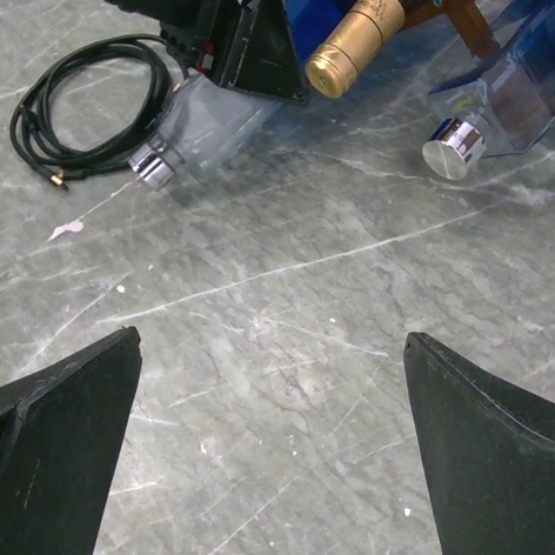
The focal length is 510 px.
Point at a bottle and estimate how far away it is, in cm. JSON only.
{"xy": [372, 22], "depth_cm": 29.6}
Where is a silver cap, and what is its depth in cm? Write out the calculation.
Position in the image: (454, 147)
Endpoints: (435, 170), (473, 127)
Apparent size = √((473 - 435)² + (170 - 127)²) = 57 px
Real size ≈ 3.5 cm
Depth = focal length × real size / apparent size = 510 × 3.5 / 57 = 31.3 cm
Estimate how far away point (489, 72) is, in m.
0.306
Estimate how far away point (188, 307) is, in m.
0.394
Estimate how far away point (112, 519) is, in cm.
34.3
